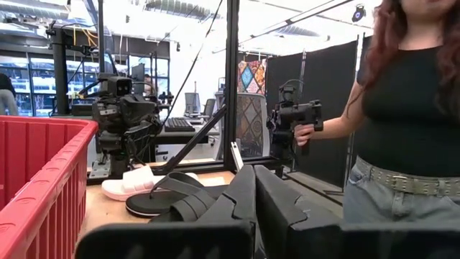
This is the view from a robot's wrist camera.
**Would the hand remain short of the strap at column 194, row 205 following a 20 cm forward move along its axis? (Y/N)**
Y.

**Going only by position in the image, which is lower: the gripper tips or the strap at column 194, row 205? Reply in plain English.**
In the image, the strap at column 194, row 205 appears lower than the gripper tips.

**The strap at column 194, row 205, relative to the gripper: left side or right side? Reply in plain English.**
With respect to the fingers, the strap at column 194, row 205 is located on the left.

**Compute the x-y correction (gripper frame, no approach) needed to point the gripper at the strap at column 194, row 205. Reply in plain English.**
To line the gripper up with the strap at column 194, row 205 in its own frame, it should move 8.1 cm to the left and 22.1 cm down.

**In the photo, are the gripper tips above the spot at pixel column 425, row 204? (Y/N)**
Y.

